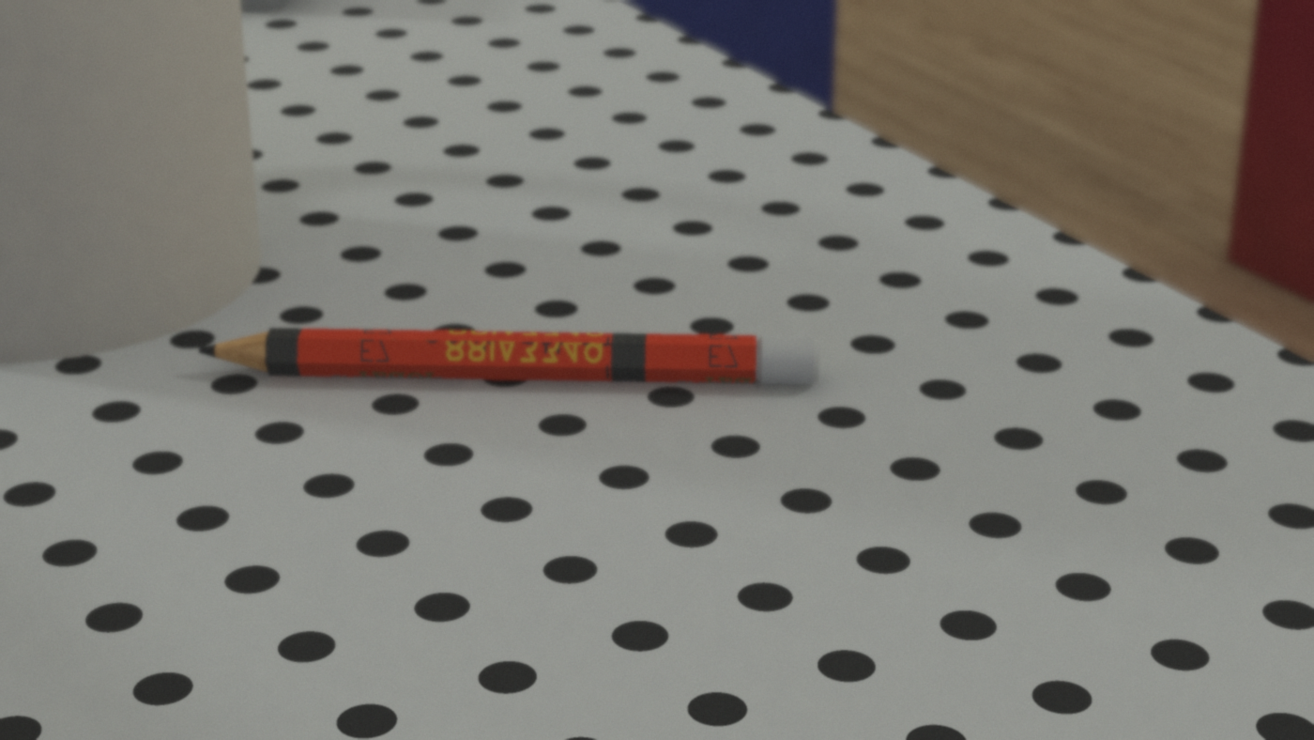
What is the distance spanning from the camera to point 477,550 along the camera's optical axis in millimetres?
354

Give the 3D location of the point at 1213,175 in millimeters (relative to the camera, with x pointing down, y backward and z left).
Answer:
(-223, -2636, -636)

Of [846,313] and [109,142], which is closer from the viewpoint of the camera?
[109,142]

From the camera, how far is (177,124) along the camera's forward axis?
412 mm

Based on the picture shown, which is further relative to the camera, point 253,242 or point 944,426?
point 253,242

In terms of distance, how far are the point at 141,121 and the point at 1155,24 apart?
2.879 metres

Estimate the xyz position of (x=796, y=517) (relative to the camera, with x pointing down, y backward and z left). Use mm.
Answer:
(23, -364, -22)

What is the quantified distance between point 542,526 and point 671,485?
2.4 cm

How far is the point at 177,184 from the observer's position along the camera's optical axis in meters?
0.416

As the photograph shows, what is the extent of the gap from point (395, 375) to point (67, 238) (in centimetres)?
6.3

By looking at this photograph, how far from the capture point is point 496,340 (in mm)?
404

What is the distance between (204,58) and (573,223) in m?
0.091

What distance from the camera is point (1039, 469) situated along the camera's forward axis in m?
0.378

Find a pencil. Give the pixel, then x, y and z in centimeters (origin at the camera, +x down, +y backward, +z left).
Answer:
(526,355), at (-0.3, -40.3, 2.3)

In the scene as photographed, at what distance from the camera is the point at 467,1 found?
2.010 feet

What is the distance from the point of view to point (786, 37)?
215.1cm

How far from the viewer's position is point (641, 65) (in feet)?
1.853

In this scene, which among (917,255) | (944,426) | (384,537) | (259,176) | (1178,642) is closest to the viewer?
(1178,642)
